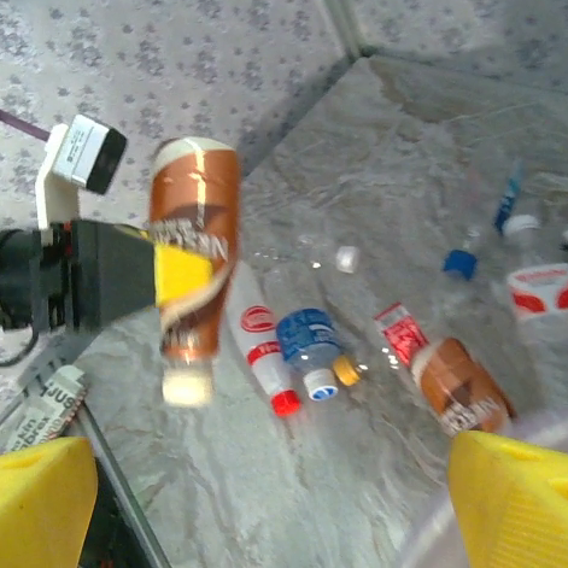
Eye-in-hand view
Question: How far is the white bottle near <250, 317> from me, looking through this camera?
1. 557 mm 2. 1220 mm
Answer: 1

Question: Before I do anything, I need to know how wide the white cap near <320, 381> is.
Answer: 30 mm

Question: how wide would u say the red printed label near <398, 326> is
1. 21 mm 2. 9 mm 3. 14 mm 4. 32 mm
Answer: 4

